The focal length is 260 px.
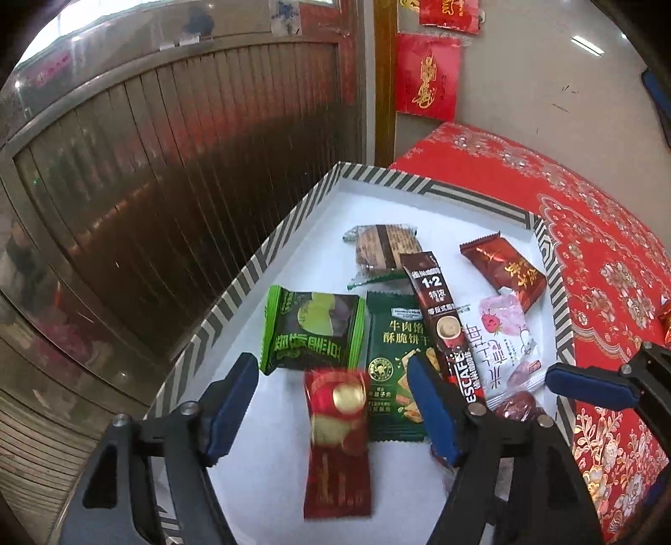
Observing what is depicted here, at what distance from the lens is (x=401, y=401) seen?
0.13 metres

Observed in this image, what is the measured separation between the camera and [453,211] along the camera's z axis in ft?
0.77

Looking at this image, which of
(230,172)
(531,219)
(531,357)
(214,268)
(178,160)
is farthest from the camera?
(214,268)

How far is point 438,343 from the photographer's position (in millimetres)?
136

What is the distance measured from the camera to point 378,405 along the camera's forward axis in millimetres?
128

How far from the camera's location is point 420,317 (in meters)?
0.15

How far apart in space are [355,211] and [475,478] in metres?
0.24

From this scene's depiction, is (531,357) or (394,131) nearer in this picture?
(531,357)

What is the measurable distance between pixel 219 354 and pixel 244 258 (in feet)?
1.12

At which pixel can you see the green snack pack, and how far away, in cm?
(313, 333), 13.4 cm

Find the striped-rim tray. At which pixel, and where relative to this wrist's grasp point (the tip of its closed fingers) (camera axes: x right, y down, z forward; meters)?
(235,289), offset (-0.060, -0.034, 0.022)

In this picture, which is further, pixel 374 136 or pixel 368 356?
pixel 374 136

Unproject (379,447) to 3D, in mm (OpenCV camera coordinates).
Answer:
(26, 86, 118)

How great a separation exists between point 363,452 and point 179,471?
0.09 m

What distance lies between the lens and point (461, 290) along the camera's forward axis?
0.591 feet

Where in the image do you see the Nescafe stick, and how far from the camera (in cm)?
[440,323], 14.1 cm

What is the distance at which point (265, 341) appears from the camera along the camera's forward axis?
138 mm

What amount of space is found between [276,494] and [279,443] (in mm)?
31

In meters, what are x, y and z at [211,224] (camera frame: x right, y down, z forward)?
(-0.189, -0.102, 0.367)

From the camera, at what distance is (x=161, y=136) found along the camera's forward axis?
226mm

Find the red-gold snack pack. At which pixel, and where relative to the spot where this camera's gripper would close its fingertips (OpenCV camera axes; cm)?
(338, 440), offset (0.3, 3.7, -2.5)
